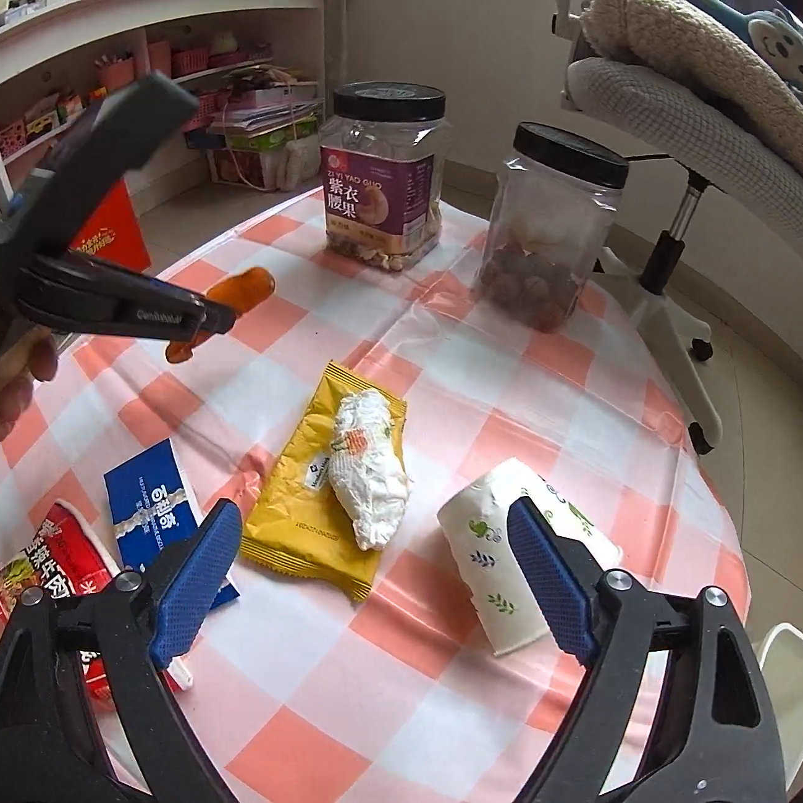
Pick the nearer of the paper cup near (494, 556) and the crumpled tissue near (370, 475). paper cup
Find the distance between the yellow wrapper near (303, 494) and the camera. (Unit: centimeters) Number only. 21.1
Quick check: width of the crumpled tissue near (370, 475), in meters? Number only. 0.042
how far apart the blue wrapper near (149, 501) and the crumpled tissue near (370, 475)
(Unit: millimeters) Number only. 133
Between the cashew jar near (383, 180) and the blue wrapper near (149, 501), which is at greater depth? cashew jar
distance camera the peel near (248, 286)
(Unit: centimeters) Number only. 22.6
